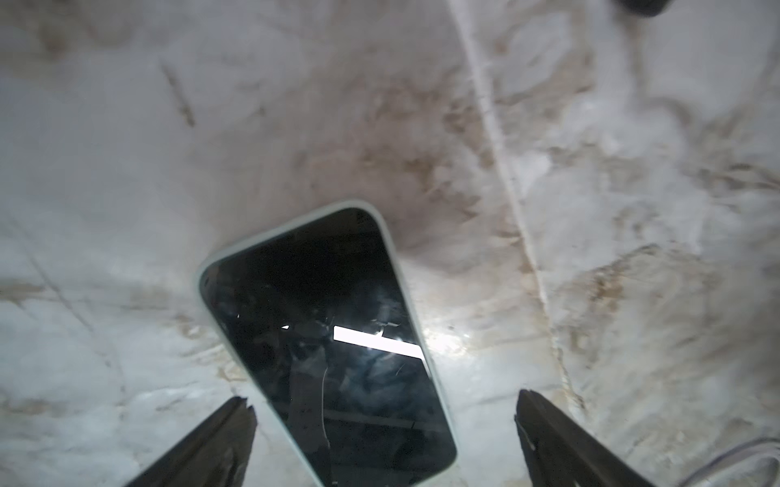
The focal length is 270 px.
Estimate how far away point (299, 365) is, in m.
0.12
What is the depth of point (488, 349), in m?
0.15
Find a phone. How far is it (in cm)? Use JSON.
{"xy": [304, 295], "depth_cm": 11.2}
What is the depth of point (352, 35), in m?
0.09
